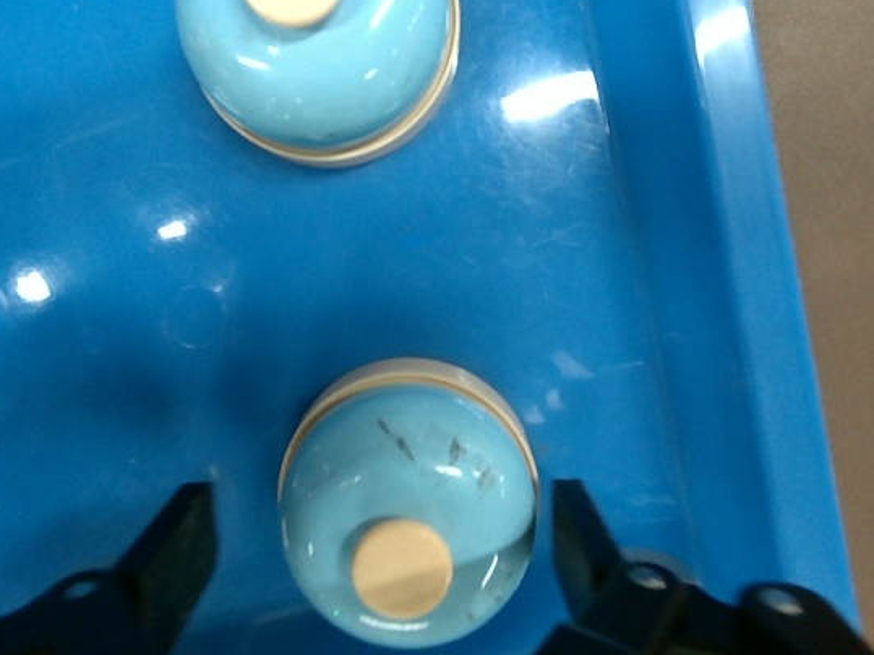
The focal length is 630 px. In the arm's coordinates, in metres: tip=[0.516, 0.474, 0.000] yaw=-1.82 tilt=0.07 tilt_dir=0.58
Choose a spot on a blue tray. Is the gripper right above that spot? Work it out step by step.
Blue tray: pixel (137, 291)
Spot straight below the gripper: (382, 496)
Gap right in the picture ≈ -0.062 m
Gap up in the picture ≈ 0.054 m
Picture right, in the arm's axes = (cos(yaw), sin(yaw)) = (cos(-1.82), sin(-1.82)) = (-0.247, -0.969)
Picture up, in the arm's axes = (-sin(yaw), cos(yaw)) = (0.969, -0.247)
Move = gap right · picture right + gap up · picture up = -0.062 · (-0.247, -0.969) + 0.054 · (0.969, -0.247) = (0.068, 0.047) m
Goal = tip + move = (0.516, 0.474) + (0.068, 0.047) = (0.584, 0.521) m
Distance to move = √(0.068² + 0.047²) = 0.083 m
Lined up (within 0.02 m)? 0.083 ≥ 0.02, so no
